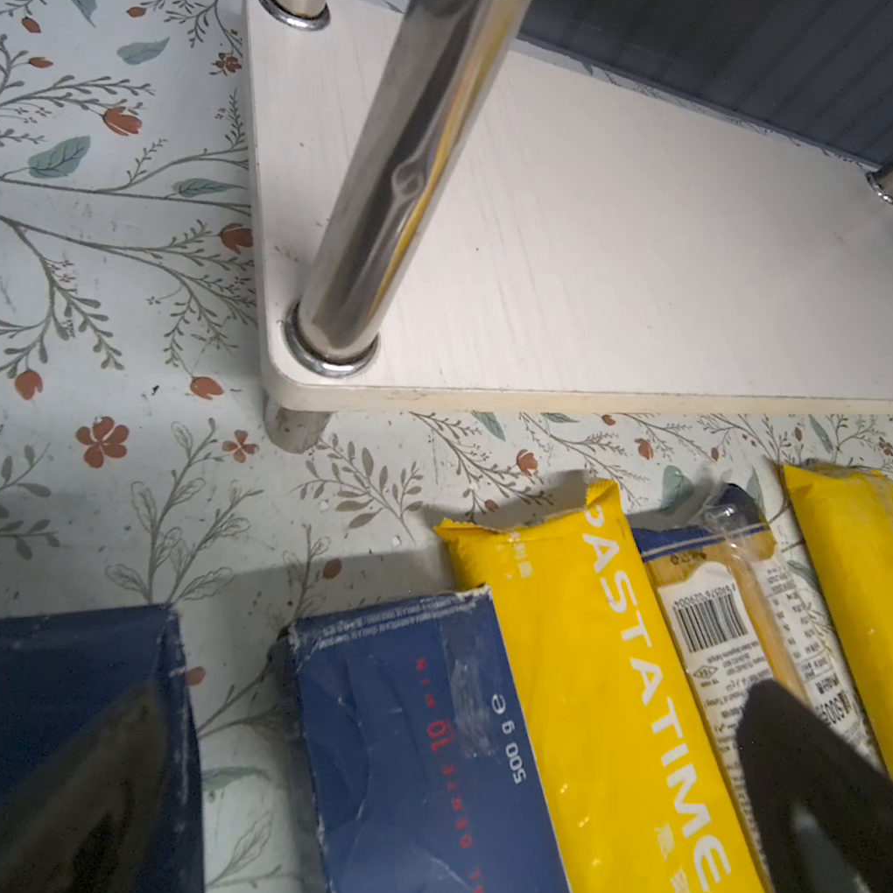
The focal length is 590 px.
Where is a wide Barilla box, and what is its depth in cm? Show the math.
Location: (425, 775)
Endpoints: (313, 780), (530, 745)
Apparent size = sqrt((530 - 313)^2 + (780 - 745)^2) = 220 px
Actual size ≈ 6.6 cm
Depth = focal length * actual size / apparent size = 590 * 6.6 / 220 = 17.7 cm
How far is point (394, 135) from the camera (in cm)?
12.2
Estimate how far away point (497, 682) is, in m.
0.189
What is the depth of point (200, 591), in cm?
19.7
